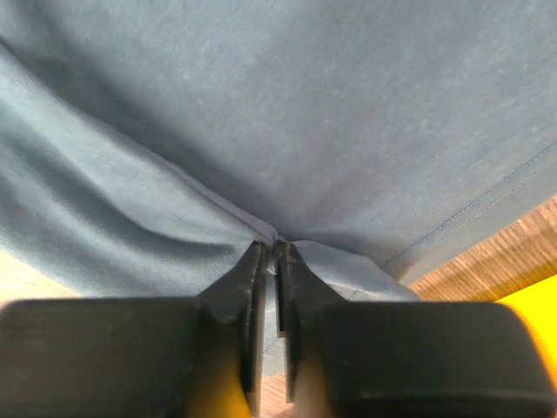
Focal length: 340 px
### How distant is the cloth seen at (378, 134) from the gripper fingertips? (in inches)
2.5 inches

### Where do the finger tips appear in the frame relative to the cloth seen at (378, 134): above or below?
below

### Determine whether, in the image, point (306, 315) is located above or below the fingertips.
below

